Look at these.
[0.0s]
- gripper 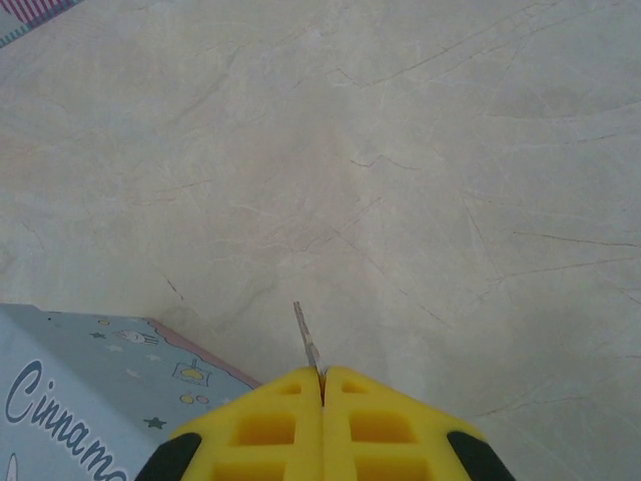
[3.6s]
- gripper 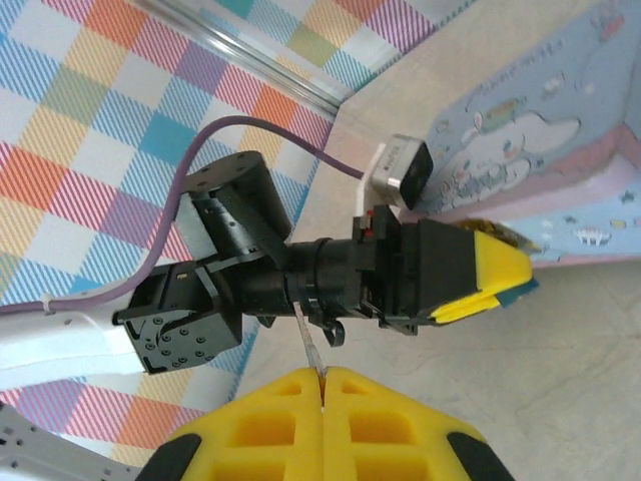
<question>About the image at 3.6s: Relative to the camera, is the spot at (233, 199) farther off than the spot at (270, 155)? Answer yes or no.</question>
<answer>no</answer>
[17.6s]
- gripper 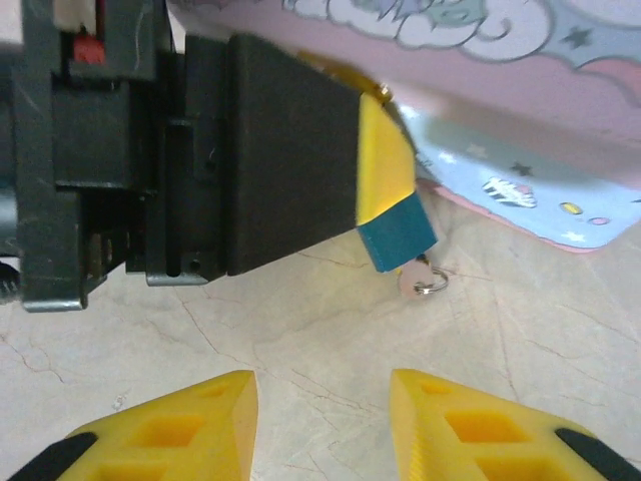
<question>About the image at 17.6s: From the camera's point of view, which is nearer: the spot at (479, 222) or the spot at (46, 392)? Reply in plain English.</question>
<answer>From the camera's viewpoint, the closer of the spot at (479, 222) and the spot at (46, 392) is the spot at (479, 222).</answer>
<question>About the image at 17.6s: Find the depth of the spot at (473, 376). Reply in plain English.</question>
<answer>In camera coordinates, the spot at (473, 376) has a depth of 141 millimeters.</answer>
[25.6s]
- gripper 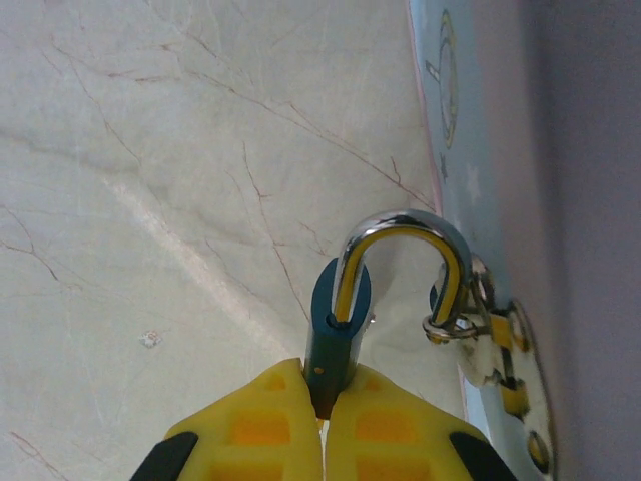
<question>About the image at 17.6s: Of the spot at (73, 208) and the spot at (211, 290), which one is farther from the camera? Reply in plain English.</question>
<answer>Of the spot at (211, 290) and the spot at (73, 208), the more distant from the viewpoint is the spot at (211, 290).</answer>
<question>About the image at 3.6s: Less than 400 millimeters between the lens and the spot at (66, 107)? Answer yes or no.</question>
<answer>no</answer>
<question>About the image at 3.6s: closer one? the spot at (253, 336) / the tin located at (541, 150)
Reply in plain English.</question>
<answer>Depth-wise, of the spot at (253, 336) and the tin located at (541, 150), the nearer is the tin located at (541, 150).</answer>
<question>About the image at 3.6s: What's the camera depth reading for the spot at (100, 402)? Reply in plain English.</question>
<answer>The z-distance from the camera to the spot at (100, 402) is 705 millimeters.</answer>
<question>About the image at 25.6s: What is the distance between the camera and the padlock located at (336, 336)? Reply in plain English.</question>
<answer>The padlock located at (336, 336) has a depth from the camera of 75 millimeters.</answer>
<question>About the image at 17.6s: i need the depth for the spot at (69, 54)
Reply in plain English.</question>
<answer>From the lens, the spot at (69, 54) is about 67 millimeters away.</answer>
